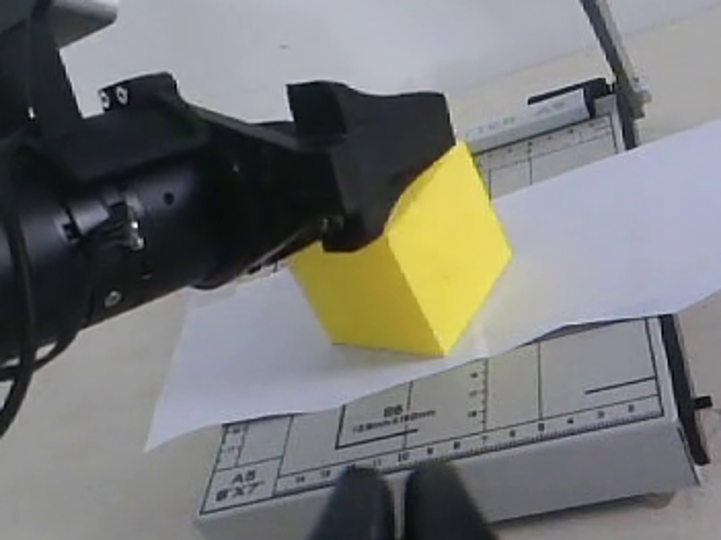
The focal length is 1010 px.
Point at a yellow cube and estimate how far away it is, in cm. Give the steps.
Pixel: (403, 294)
Endpoints: (329, 332), (495, 217)
Apparent size = √((495 − 329)² + (332 − 217)²) = 202 px
True size ≈ 8.1 cm
Depth = focal length × true size / apparent size = 1010 × 8.1 / 202 = 40.5 cm
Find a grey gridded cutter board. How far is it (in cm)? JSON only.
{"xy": [553, 423], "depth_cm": 33.4}
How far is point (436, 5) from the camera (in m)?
0.619
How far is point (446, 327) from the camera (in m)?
0.384
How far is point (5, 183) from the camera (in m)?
0.274
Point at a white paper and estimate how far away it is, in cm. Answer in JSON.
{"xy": [658, 226], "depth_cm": 39.5}
